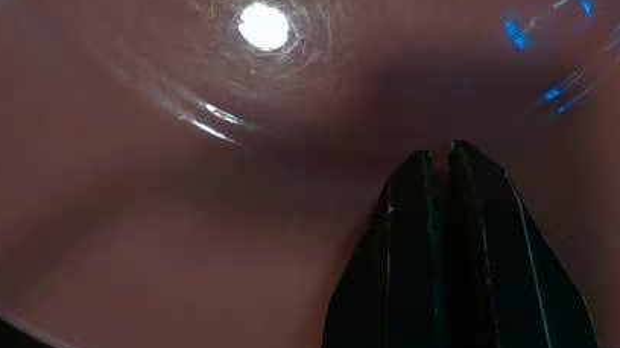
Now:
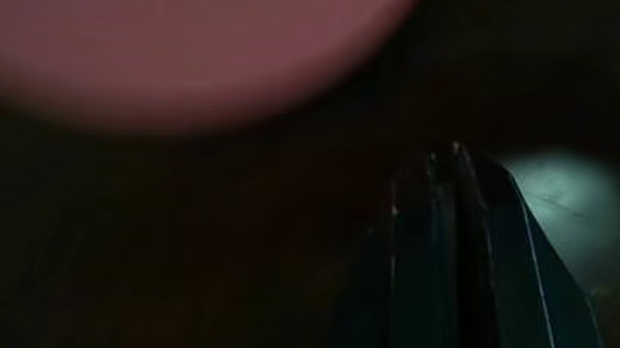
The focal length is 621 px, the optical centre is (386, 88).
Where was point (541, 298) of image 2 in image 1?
on the gripper
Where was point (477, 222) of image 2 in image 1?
on the gripper
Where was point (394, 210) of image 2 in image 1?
on the gripper
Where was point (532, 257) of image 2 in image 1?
on the gripper
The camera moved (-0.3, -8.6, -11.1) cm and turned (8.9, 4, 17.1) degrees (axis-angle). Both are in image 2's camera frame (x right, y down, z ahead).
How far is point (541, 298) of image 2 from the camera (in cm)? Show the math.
Same point in image 1: it moves with the camera, so can't triangulate
Depth ≈ 7.2 cm
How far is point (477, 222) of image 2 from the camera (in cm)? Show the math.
Same point in image 1: it moves with the camera, so can't triangulate
Depth ≈ 8.2 cm
